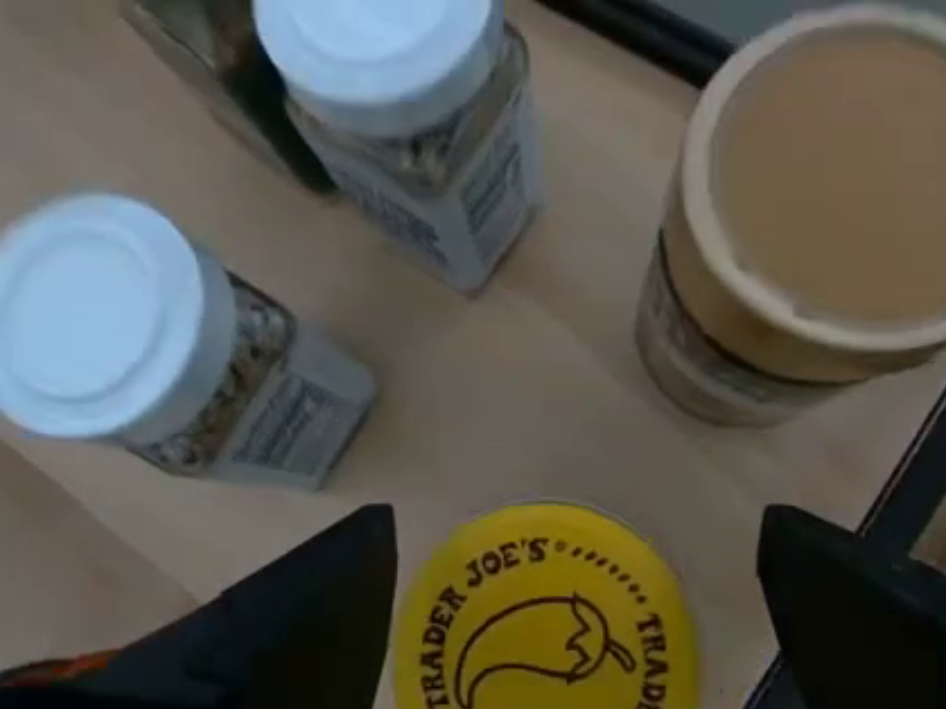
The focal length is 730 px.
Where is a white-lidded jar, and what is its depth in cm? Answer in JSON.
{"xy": [134, 351], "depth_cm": 12.5}
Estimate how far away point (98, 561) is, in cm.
38.1
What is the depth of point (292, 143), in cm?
20.4
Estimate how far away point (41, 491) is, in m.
0.39
